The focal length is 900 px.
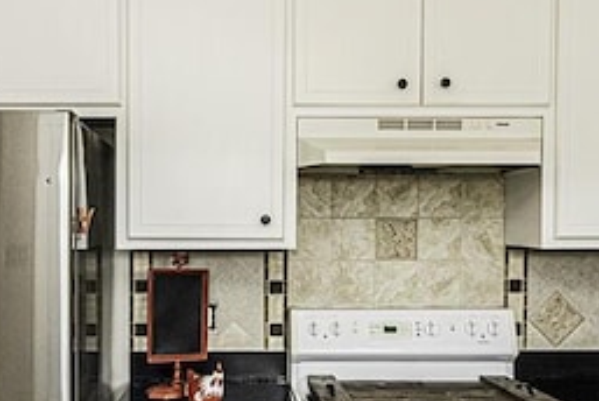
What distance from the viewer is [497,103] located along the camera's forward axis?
2.72 m

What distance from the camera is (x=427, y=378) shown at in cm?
293

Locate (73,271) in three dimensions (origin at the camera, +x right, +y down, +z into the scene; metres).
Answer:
(-0.55, 0.17, 2.13)

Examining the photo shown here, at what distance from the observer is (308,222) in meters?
2.98

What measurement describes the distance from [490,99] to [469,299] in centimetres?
69

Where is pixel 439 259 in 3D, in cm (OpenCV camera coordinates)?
(46, 20, 302)

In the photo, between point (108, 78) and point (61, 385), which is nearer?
point (61, 385)

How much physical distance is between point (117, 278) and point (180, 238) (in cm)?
41

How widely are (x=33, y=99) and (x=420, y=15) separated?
1.15 metres

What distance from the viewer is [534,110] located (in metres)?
2.73

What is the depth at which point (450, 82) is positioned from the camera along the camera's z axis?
2.71m

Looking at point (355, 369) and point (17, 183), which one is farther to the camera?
point (355, 369)

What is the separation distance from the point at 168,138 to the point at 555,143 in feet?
3.72

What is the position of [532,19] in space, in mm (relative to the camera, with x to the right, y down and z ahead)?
(671, -521, 2731)

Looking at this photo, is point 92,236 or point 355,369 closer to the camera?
point 92,236

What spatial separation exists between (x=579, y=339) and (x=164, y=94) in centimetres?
158

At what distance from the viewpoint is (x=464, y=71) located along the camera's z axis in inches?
107

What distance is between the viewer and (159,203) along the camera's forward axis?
2.62 metres

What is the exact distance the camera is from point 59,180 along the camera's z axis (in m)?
2.10

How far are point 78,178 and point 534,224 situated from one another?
4.55 ft

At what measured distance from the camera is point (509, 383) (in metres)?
2.82

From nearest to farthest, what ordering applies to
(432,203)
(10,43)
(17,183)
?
(17,183)
(10,43)
(432,203)

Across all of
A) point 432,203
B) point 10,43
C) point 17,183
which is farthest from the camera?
point 432,203
